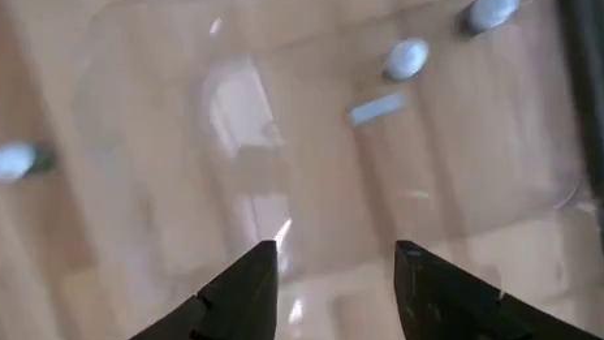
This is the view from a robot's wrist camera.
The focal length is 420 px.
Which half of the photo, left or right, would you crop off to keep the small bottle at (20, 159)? right
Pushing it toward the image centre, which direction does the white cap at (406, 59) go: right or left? left
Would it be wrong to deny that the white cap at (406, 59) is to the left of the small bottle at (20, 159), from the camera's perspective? no
